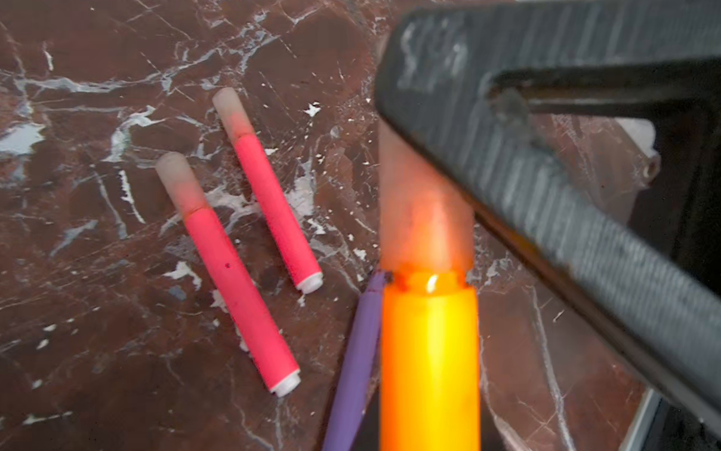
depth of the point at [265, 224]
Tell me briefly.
Estimated at 0.256 m.
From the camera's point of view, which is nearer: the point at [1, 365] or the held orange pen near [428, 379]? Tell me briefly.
That's the held orange pen near [428, 379].
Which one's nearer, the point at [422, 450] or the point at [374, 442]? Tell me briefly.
The point at [422, 450] is closest.
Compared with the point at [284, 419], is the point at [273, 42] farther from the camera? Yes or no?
Yes
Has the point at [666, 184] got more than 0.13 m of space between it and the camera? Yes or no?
No
